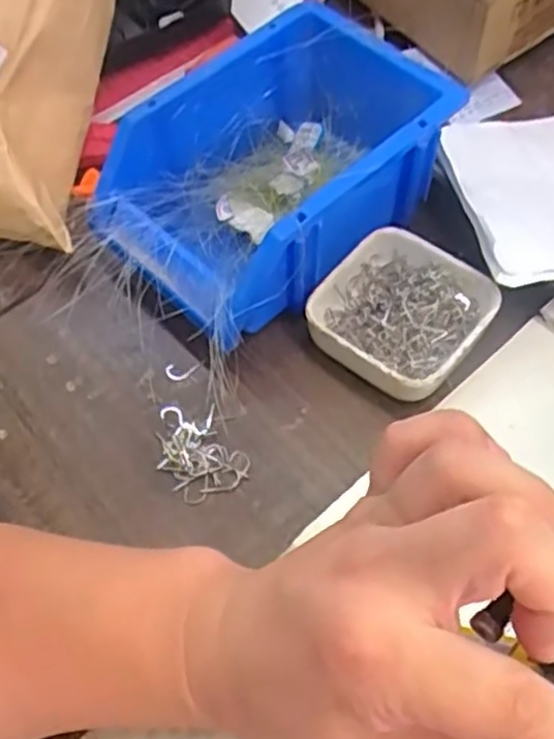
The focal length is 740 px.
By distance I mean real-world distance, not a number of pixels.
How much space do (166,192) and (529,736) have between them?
1.086ft

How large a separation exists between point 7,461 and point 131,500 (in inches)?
2.74

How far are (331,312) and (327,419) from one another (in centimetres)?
5.8

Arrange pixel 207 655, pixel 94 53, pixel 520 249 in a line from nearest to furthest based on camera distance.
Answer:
pixel 207 655, pixel 520 249, pixel 94 53

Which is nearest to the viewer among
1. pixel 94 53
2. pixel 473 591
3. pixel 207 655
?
pixel 473 591

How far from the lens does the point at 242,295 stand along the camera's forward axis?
37.0cm

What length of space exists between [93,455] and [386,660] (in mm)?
229

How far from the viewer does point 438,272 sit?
40.1 cm

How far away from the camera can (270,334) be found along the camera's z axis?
0.417 meters

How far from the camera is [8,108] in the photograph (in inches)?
16.98

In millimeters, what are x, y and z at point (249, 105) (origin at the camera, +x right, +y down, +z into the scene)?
(-16, -155, 446)

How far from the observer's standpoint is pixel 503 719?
186mm

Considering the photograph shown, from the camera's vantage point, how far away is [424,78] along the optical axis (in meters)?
0.407

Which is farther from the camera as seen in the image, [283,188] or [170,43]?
[170,43]

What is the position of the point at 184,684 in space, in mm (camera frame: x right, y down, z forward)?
(-31, 107, 245)

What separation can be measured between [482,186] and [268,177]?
5.00 inches

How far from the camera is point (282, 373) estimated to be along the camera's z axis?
40.6 centimetres

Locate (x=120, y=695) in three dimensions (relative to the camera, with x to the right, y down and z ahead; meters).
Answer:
(-0.055, 0.115, 0.255)

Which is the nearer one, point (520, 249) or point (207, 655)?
point (207, 655)

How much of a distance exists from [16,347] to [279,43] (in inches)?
9.02

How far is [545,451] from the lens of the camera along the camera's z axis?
0.374 meters

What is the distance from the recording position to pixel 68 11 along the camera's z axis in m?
0.412

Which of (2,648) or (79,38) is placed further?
(79,38)
